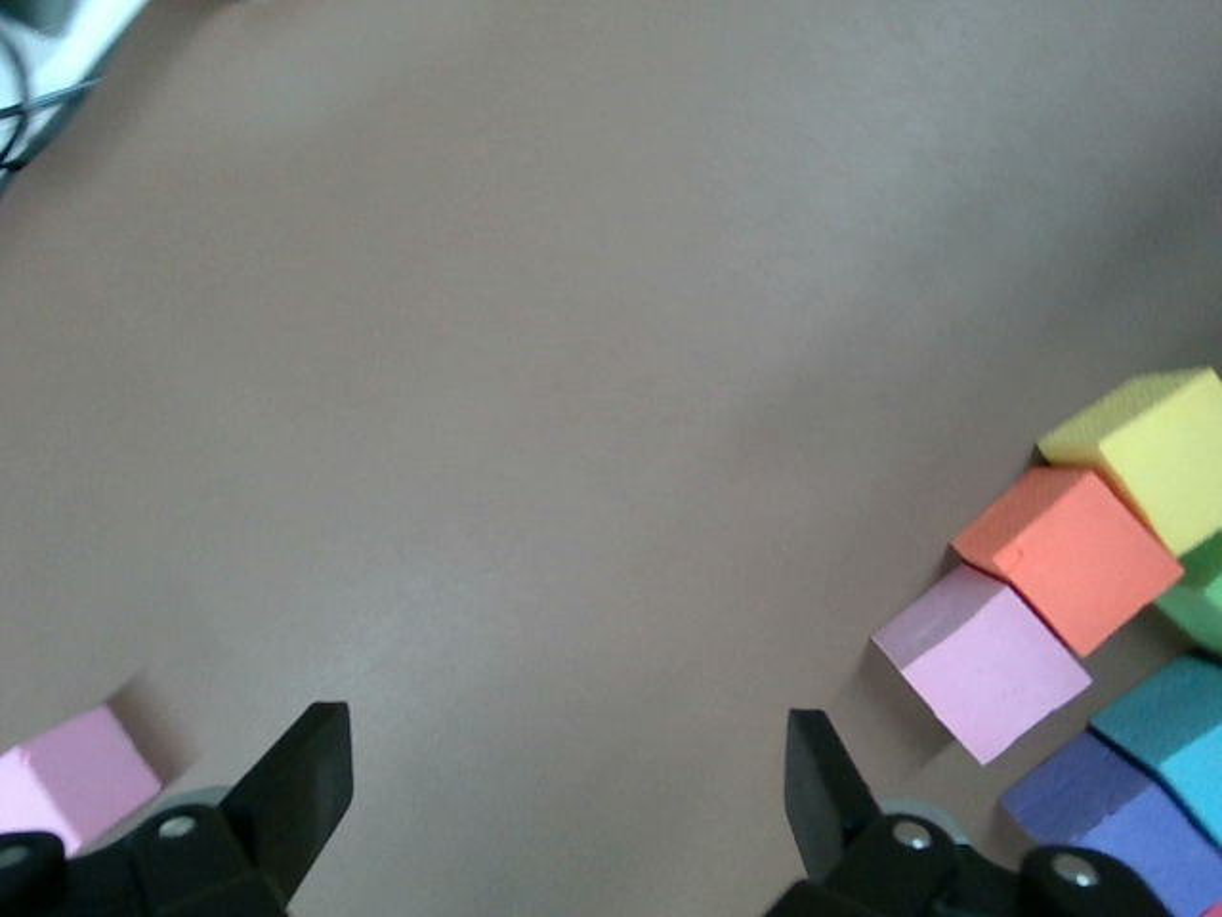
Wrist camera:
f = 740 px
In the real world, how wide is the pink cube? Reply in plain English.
Around 6.5 cm, I'd say.
